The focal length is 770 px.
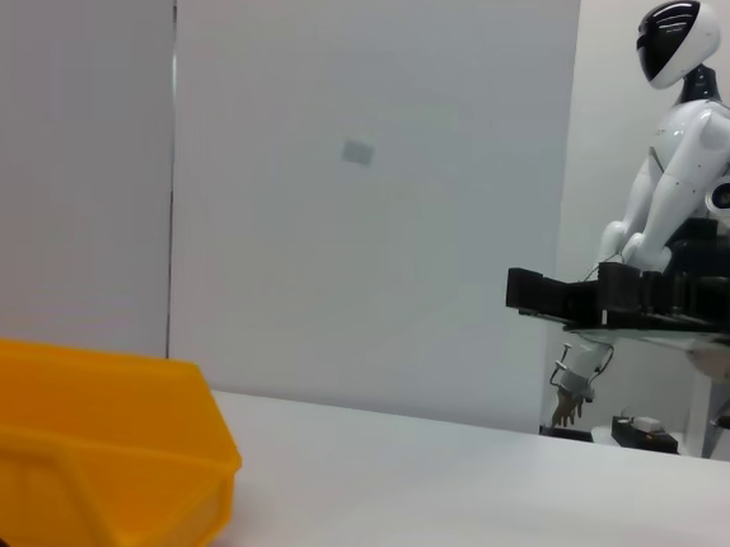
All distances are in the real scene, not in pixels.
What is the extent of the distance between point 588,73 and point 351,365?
187.5cm

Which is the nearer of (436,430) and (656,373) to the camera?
(436,430)

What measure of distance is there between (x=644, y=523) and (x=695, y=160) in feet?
4.27

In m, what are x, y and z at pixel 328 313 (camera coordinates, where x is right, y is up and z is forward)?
(-0.038, -0.042, 0.807)

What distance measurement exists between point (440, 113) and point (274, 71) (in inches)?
6.82

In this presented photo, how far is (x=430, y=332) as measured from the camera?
0.79 m

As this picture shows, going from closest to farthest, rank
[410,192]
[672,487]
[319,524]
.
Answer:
[319,524]
[672,487]
[410,192]

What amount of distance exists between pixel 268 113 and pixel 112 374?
1.196 ft

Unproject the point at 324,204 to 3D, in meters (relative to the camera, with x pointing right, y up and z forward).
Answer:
(-0.041, 0.071, 0.790)

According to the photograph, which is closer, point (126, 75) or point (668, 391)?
point (126, 75)

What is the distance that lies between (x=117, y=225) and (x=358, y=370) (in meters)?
0.28

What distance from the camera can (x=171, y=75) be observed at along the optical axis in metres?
0.81

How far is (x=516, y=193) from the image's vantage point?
0.75 m

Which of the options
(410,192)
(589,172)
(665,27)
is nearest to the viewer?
(410,192)

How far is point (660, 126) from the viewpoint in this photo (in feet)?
6.23

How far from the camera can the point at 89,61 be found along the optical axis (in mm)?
672

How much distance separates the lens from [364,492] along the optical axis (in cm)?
60.8

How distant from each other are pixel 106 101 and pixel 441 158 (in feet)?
1.04

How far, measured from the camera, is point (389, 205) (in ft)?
2.55

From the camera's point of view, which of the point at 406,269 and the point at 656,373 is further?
the point at 656,373

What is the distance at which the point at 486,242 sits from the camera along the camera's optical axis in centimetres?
76.1

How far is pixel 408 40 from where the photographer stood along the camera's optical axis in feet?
2.45

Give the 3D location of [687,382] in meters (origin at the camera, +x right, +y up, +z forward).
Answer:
(1.013, -0.342, 2.454)
